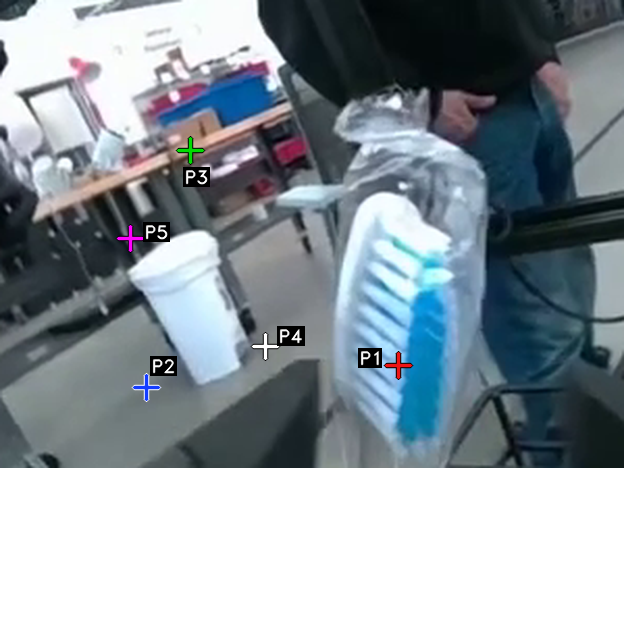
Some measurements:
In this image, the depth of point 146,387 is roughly 10.5 feet.
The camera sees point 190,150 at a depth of 10.8 feet.
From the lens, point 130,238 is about 11.5 feet away.
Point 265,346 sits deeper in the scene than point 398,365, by 9.9 feet.
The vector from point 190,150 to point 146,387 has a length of 3.7 feet.
